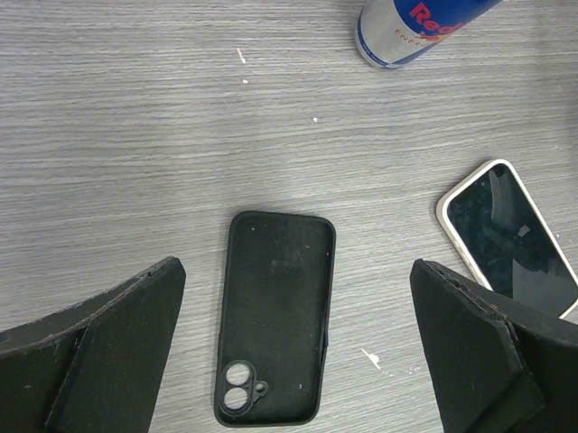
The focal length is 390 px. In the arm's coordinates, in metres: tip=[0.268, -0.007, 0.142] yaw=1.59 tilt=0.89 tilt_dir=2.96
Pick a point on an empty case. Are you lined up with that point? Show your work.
Empty case: at (275, 316)
Going straight down, the gripper lands at: (261, 241)
Error right in the image ≈ 0.010 m
Error up in the image ≈ -0.053 m
Image right, in the arm's axes = (cos(yaw), sin(yaw)) = (cos(1.59), sin(1.59)) = (-0.019, 1.000)
Image up, in the arm's axes = (-sin(yaw), cos(yaw)) = (-1.000, -0.019)
Move = error right * image right + error up * image up = 0.010 * (-0.019, 1.000) + (-0.053) * (-1.000, -0.019) = (0.053, 0.011) m
Target = tip + move = (0.268, -0.007) + (0.053, 0.011) = (0.321, 0.004) m
Length of the move = sqrt(0.053^2 + 0.011^2) = 0.054 m
Lined up (within 0.02 m)? 0.054 >= 0.02, so no
